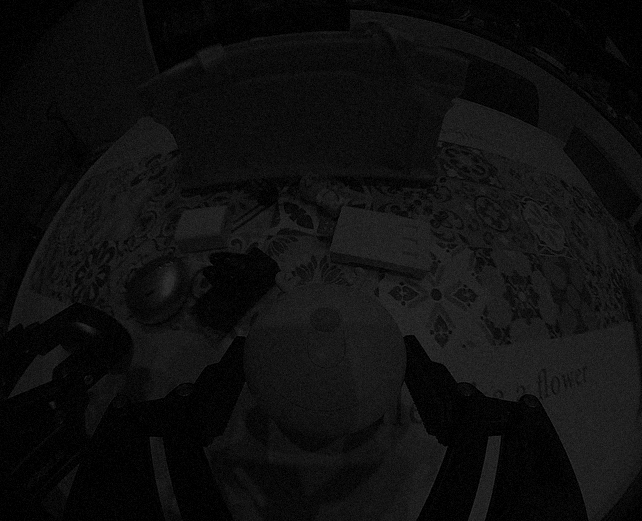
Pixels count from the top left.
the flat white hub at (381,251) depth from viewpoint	7 inches
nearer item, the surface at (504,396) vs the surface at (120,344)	The surface at (120,344)
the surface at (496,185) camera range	10 inches
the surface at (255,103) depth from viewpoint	7 inches
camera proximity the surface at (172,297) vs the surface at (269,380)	The surface at (269,380)
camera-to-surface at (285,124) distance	7 inches
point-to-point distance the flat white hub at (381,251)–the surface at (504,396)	6 inches
